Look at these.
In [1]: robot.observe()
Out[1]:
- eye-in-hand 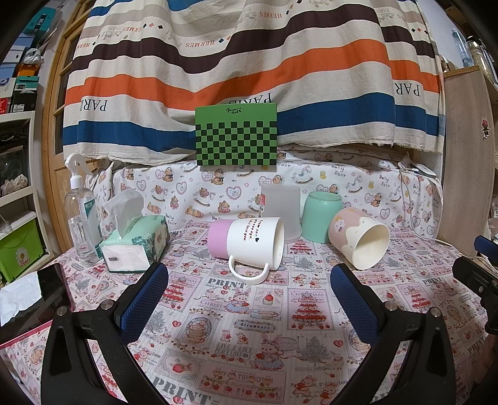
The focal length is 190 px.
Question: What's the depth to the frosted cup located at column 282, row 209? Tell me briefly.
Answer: About 14.7 inches from the camera.

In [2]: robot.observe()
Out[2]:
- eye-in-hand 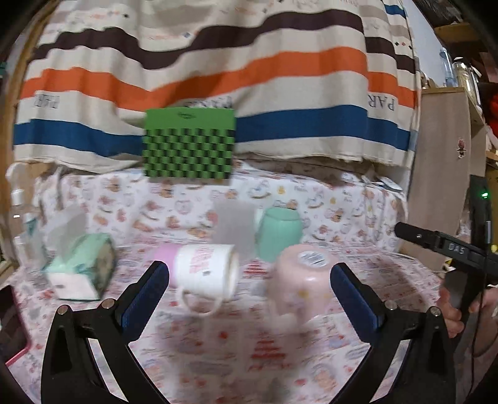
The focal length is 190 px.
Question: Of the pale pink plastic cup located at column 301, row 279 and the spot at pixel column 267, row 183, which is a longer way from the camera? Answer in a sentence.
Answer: I think the spot at pixel column 267, row 183.

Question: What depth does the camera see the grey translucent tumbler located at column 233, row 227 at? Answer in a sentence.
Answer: Its depth is about 13.4 inches.

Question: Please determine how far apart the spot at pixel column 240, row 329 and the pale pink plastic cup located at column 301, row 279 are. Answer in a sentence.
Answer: I'd say 3.9 inches.

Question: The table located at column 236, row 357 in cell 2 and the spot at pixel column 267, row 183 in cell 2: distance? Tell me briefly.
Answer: Best guess: 12.4 inches.

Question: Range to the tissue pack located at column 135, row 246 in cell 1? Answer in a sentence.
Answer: It's about 10.0 inches away.

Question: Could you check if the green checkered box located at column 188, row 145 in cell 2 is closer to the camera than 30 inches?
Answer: yes

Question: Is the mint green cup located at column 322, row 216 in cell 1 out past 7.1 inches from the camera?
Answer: yes

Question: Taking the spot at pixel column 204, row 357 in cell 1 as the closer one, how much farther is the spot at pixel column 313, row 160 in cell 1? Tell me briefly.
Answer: Around 13.8 inches deeper.

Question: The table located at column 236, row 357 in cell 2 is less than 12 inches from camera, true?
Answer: yes

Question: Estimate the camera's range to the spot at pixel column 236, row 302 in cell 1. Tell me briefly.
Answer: 8.6 inches or so.

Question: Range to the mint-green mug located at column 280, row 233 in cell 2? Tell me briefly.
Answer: Around 13.4 inches.

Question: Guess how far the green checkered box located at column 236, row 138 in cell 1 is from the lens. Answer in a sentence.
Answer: It's roughly 15.0 inches from the lens.

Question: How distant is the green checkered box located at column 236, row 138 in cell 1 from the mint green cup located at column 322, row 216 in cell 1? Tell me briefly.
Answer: Close to 9.2 inches.

